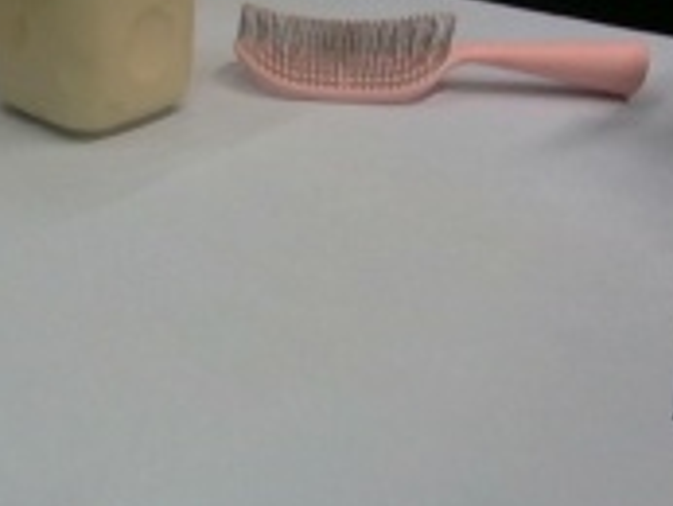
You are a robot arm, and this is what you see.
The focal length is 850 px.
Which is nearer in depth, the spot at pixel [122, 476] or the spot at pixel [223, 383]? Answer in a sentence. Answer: Comparing how far the spot at pixel [122, 476] and the spot at pixel [223, 383] are from the camera, the nearer is the spot at pixel [122, 476].
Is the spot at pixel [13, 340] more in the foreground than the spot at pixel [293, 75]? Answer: Yes
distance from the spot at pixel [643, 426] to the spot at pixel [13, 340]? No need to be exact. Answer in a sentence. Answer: Measured in 3D, the distance from the spot at pixel [643, 426] to the spot at pixel [13, 340] is 184 mm.
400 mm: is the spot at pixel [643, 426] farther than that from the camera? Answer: No
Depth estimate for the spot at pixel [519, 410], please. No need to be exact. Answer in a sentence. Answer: The distance from the camera to the spot at pixel [519, 410] is 255 mm.
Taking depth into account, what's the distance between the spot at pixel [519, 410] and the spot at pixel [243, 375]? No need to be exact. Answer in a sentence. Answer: The estimated distance from the spot at pixel [243, 375] to the spot at pixel [519, 410] is 79 mm.
